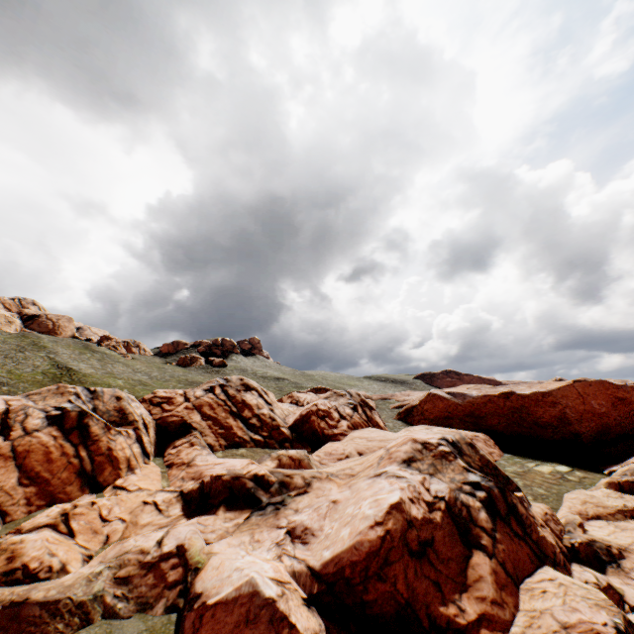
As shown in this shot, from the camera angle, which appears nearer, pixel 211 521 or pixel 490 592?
pixel 490 592

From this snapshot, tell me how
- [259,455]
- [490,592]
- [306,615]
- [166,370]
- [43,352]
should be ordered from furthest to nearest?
[166,370]
[43,352]
[259,455]
[490,592]
[306,615]

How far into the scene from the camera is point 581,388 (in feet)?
147

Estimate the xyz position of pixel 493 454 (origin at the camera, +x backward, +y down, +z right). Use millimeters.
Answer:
(-37719, 16325, 21040)

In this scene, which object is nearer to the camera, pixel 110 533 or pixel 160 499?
pixel 110 533

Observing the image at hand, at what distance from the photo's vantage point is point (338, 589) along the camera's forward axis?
12.1m

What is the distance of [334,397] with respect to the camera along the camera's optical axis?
43.4 meters

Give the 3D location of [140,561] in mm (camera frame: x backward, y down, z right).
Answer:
(-14320, 11031, -7988)

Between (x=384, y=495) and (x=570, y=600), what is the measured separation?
281 inches

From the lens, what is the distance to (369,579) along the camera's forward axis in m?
11.8

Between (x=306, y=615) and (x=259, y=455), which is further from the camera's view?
(x=259, y=455)

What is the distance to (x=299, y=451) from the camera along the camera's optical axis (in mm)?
27750

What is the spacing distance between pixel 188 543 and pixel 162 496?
652cm

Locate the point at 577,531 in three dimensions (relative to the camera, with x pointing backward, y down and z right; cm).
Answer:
(-1897, 1283, 1556)

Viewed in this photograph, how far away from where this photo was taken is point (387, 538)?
12.2 metres

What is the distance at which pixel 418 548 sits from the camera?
12.8m

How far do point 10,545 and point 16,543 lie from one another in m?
0.23

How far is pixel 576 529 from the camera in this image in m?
19.1

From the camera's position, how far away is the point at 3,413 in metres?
20.2

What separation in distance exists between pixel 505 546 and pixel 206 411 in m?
28.3

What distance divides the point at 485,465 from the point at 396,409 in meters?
40.0

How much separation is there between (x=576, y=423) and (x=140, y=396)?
6175 cm

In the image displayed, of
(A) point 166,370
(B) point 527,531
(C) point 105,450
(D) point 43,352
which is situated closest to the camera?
(B) point 527,531
